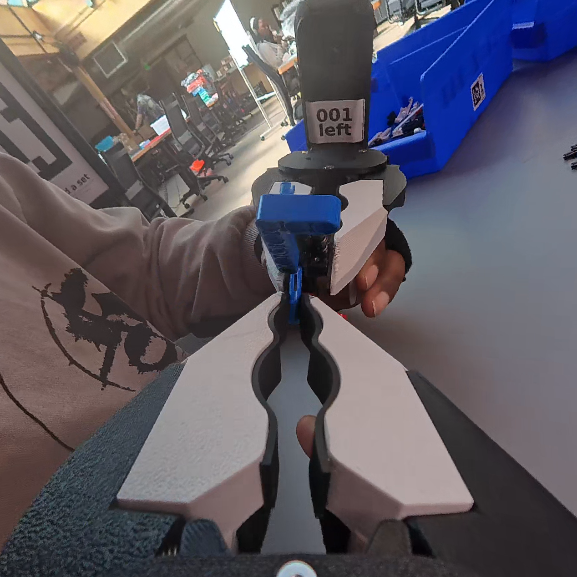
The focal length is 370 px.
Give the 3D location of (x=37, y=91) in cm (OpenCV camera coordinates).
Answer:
(-43.4, -33.0, 70.1)

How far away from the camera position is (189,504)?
2.35 inches

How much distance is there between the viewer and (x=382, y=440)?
2.80 inches

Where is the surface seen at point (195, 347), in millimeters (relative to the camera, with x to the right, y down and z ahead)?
(-109, 76, 435)

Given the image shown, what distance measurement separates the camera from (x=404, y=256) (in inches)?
9.19

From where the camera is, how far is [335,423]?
7.6cm

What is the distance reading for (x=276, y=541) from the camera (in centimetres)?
19.3

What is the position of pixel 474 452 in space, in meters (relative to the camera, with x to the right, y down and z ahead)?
(0.037, 0.033, 0.068)

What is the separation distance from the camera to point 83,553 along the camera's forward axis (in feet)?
0.174

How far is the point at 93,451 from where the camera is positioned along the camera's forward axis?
0.231 feet

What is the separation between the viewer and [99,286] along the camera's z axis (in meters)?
0.356

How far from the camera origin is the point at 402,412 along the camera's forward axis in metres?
0.078
